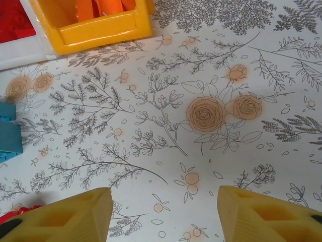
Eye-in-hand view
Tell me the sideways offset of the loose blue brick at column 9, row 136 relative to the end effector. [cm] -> Approximately 18.3 centimeters to the left.
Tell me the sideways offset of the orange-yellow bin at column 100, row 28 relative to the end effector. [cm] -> Approximately 6.9 centimeters to the left.
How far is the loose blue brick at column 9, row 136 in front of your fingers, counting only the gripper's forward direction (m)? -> The loose blue brick at column 9, row 136 is 0.134 meters ahead.
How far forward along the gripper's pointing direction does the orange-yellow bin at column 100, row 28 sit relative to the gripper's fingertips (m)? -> I'd say 0.172 meters.
